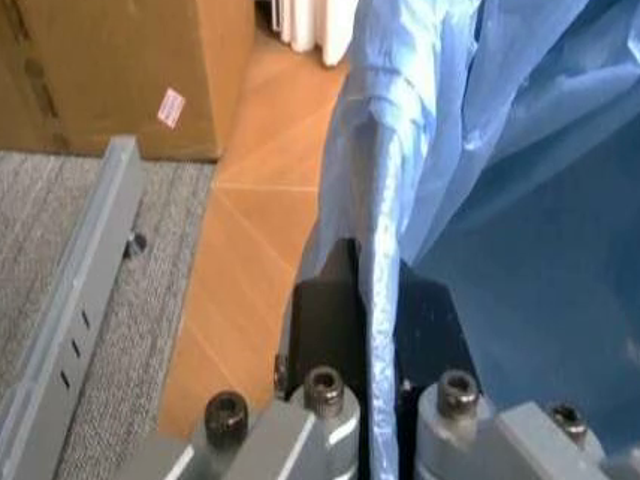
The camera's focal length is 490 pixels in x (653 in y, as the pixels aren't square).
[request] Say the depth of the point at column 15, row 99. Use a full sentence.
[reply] The point at column 15, row 99 is at a depth of 738 millimetres.
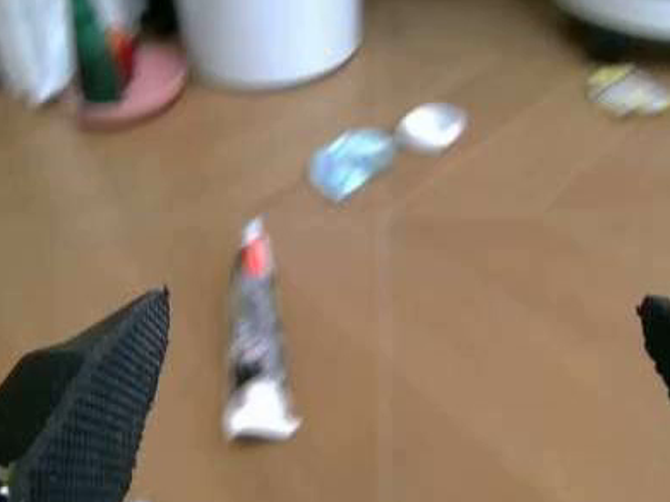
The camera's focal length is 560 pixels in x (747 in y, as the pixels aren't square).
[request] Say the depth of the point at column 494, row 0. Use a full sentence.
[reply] The point at column 494, row 0 is at a depth of 1266 millimetres.
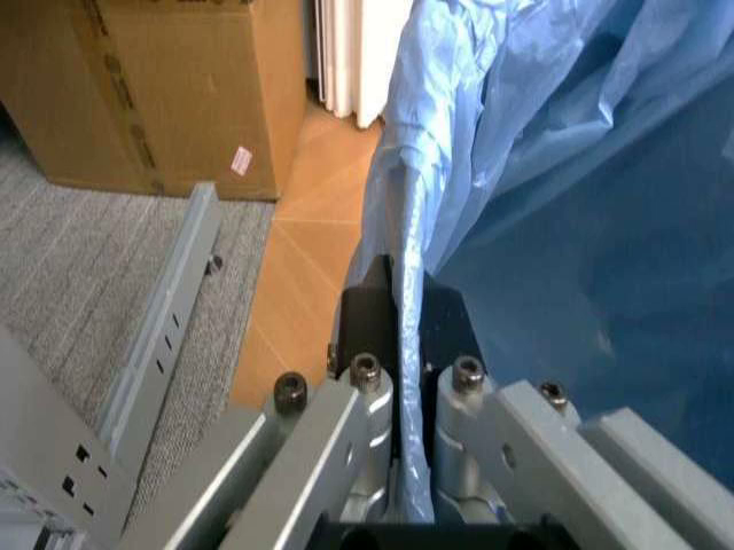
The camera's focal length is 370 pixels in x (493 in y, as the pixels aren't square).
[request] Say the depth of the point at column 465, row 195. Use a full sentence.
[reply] The point at column 465, row 195 is at a depth of 161 millimetres.
